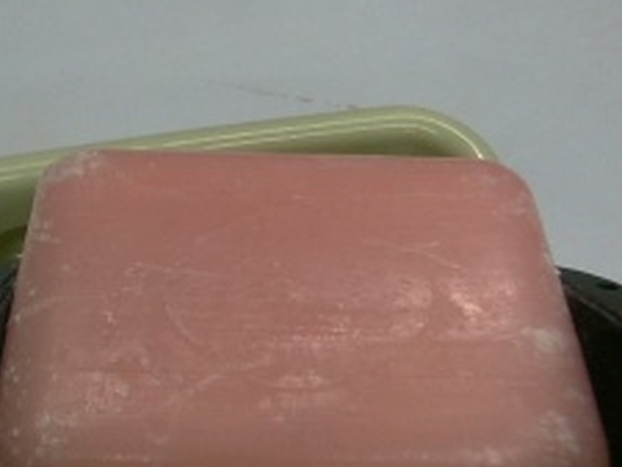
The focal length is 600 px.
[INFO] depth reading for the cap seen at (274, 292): Not in this picture
